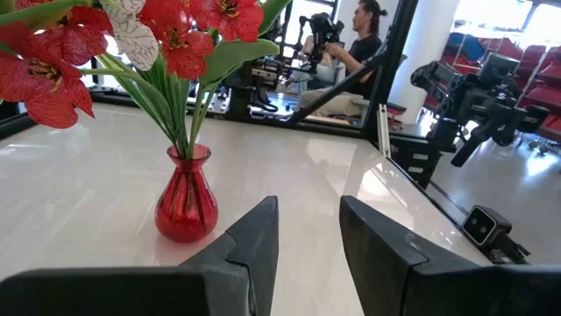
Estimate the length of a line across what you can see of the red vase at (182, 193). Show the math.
Physical size ~ 5.2 cm
Edges: (162, 193), (211, 193)
Size in pixels = 211 - 162 = 49 px
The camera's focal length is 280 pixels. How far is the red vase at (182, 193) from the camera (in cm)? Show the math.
Distance from the camera = focal length * physical size / size in pixels = 280 * 5.2 / 49 = 29.7 cm
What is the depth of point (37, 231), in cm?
29.0
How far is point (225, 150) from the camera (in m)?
0.560
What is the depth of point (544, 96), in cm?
407.1
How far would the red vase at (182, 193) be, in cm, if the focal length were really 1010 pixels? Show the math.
Distance from the camera = focal length * physical size / size in pixels = 1010 * 5.2 / 49 = 107.2 cm
